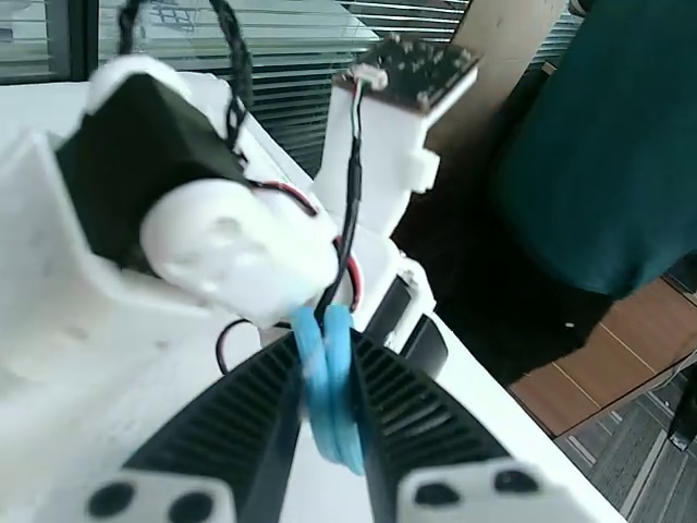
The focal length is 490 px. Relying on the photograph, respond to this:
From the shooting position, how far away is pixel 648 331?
46.29 inches

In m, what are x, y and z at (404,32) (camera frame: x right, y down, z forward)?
(0.091, -0.456, 0.979)

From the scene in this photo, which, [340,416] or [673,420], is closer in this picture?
[340,416]

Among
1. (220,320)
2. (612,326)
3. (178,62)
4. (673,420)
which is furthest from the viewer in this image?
(673,420)

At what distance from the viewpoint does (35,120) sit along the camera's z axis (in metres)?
0.573

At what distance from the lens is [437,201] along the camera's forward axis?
5.578 feet

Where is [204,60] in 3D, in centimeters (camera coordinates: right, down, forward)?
(-24.3, -31.6, 77.4)

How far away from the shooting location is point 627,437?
166.7 cm

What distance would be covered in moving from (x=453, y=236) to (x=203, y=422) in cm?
189.3

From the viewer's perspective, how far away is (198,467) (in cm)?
8.7

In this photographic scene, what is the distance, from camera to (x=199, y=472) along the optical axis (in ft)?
0.283

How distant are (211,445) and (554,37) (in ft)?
5.063

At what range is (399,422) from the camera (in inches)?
3.90

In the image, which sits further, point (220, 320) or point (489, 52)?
point (489, 52)

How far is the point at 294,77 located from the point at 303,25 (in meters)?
0.105

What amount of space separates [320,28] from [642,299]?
0.937 metres

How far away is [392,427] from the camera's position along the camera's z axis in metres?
0.098
